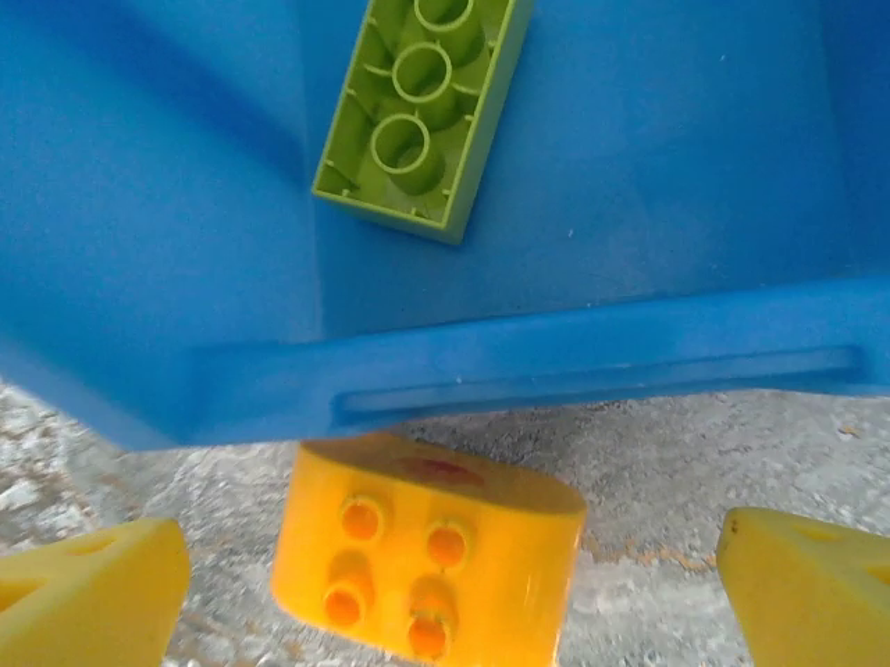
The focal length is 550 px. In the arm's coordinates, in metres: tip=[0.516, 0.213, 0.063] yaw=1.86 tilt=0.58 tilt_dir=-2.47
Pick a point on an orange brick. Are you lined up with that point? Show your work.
Orange brick: pixel (424, 545)
Going straight down, the gripper lands at: (453, 538)
Offset right in the image: about -0.006 m
Offset up in the image: about -0.001 m
Image right, in the arm's axes = (cos(yaw), sin(yaw)) = (cos(1.86), sin(1.86)) = (-0.285, 0.958)
Image up, in the arm's axes = (-sin(yaw), cos(yaw)) = (-0.958, -0.285)
Move = offset right * image right + offset up * image up = -0.006 * (-0.285, 0.958) + (-0.001) * (-0.958, -0.285) = (0.003, -0.005) m
Target = tip + move = (0.516, 0.213) + (0.003, -0.005) = (0.519, 0.208) m
Length of the move = sqrt(0.003^2 + (-0.005)^2) = 0.006 m
Lined up (within 0.02 m)? 0.006 < 0.02, so yes
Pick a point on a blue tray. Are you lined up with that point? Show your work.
Blue tray: pixel (584, 364)
Going straight down, the gripper lands at: (453, 538)
Offset right in the image: about 0.023 m
Offset up in the image: about 0.029 m
Image right, in the arm's axes = (cos(yaw), sin(yaw)) = (cos(1.86), sin(1.86)) = (-0.285, 0.958)
Image up, in the arm's axes = (-sin(yaw), cos(yaw)) = (-0.958, -0.285)
Move = offset right * image right + offset up * image up = 0.023 * (-0.285, 0.958) + 0.029 * (-0.958, -0.285) = (-0.034, 0.014) m
Target = tip + move = (0.516, 0.213) + (-0.034, 0.014) = (0.482, 0.227) m
Length of the move = sqrt((-0.034)^2 + 0.014^2) = 0.037 m
Lined up (within 0.02 m)? 0.037 >= 0.02, so no
